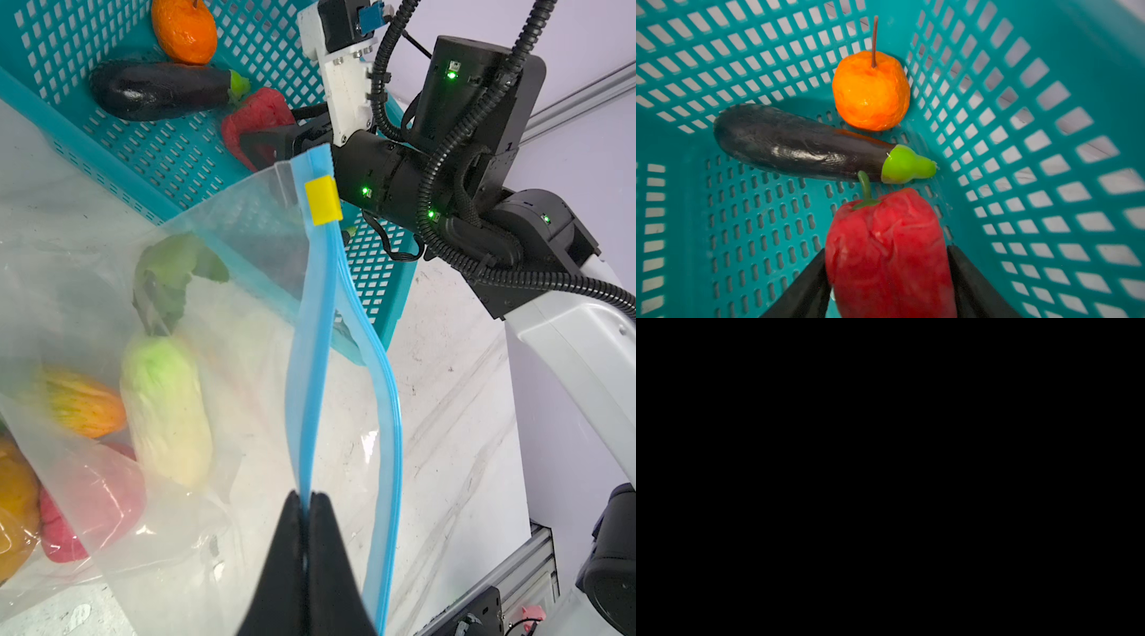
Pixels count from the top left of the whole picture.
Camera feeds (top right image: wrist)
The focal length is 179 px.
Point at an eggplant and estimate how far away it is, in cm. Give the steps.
Pixel: (789, 143)
Opposite edges: (714, 122), (911, 180)
Span in the image = √((911 − 714)² + (180 − 122)²) = 205 px
Actual span ≈ 14.0 cm
Distance from the camera = focal length × actual span ÷ span in the image = 179 × 14.0 ÷ 205 = 12.2 cm
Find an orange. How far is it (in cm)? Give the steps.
Pixel: (870, 93)
Opposite edges: (834, 96), (900, 64)
Span in the image = √((900 − 834)² + (96 − 64)²) = 73 px
Actual span ≈ 5.2 cm
Distance from the camera = focal length × actual span ÷ span in the image = 179 × 5.2 ÷ 73 = 12.8 cm
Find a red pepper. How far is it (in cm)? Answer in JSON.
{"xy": [884, 220], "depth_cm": 7.7}
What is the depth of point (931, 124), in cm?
13.7
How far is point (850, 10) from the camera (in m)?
0.127
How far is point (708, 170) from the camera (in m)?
0.149
